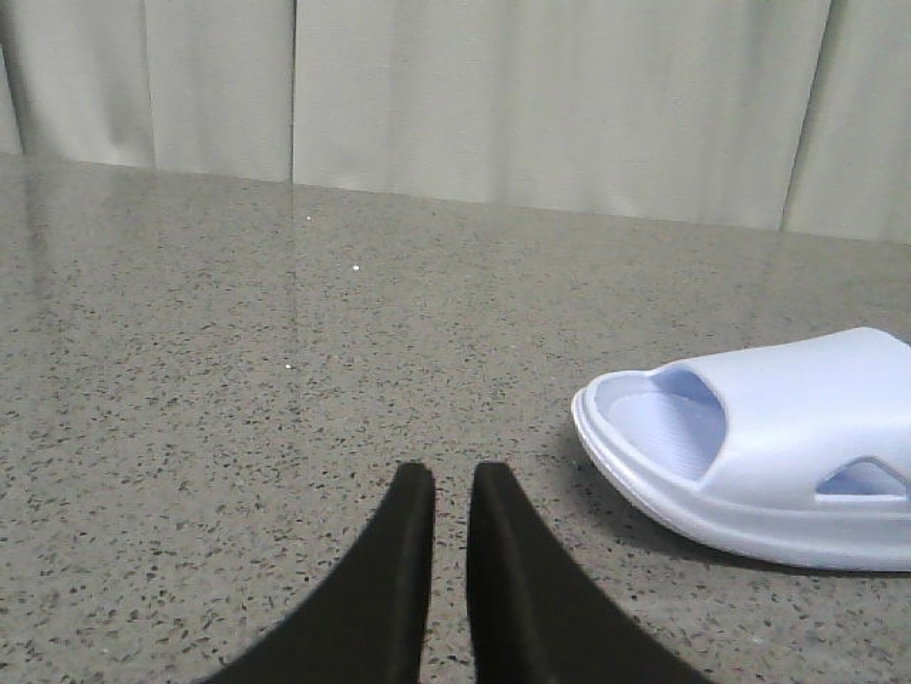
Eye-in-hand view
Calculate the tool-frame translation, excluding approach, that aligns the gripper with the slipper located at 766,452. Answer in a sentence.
Move 0.102 m right and 0.050 m down.

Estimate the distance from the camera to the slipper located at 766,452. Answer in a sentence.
That's 0.228 m.

